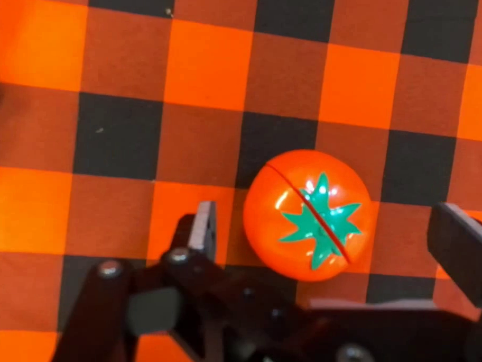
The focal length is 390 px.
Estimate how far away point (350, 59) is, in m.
0.212
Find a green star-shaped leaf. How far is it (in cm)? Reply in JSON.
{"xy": [335, 215], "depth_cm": 18.0}
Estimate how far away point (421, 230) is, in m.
0.224
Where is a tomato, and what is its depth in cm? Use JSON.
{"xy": [309, 215], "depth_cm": 17.8}
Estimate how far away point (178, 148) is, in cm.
20.3
